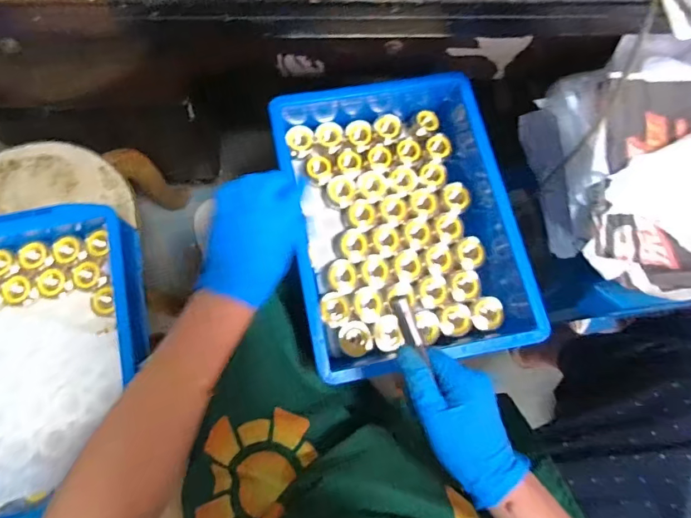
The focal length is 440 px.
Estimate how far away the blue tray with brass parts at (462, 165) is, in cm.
55.9
